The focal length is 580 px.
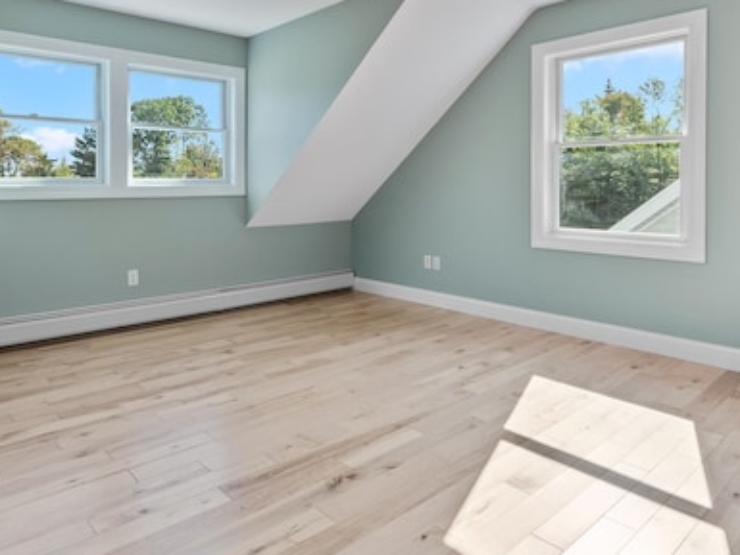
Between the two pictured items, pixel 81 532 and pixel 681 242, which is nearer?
pixel 81 532

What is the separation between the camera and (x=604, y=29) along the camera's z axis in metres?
3.85

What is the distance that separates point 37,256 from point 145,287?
0.82 metres

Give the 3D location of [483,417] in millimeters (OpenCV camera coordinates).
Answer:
(523, 652, 2814)

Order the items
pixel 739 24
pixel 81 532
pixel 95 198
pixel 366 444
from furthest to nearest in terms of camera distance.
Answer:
pixel 95 198 > pixel 739 24 > pixel 366 444 > pixel 81 532

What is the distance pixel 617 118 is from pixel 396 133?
1665 millimetres

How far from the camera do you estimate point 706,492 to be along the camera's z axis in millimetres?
2215

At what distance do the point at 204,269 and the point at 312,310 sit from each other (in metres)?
0.98

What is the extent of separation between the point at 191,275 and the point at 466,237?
2.29m

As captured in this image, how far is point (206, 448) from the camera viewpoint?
2437 mm

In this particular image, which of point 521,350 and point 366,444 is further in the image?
point 521,350

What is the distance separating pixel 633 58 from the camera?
3.85m

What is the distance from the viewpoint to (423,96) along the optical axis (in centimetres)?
449

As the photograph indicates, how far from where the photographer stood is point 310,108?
421 cm

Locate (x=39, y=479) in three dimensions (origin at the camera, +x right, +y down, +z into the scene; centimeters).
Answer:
(-125, 76, 215)

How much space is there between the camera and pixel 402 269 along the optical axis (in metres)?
5.41

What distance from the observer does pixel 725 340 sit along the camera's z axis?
3584 millimetres

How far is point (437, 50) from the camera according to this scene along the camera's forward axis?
405cm

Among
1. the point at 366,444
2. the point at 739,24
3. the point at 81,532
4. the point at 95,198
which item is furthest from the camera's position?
the point at 95,198

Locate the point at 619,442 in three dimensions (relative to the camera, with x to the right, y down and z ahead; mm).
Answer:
(1053, 695, 2595)

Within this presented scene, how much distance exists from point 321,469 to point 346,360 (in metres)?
1.39

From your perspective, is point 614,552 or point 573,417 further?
point 573,417

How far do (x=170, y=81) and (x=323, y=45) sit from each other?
1.33 metres
